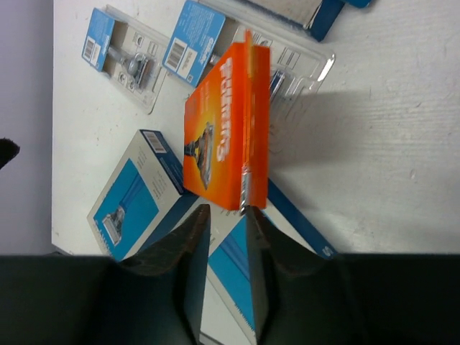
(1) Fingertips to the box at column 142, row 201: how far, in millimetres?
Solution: Roughly 234 mm.
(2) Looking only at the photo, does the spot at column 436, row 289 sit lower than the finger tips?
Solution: Yes.
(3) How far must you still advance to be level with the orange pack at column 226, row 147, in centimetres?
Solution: Roughly 4.1 cm.
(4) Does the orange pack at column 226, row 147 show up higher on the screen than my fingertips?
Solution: Yes.
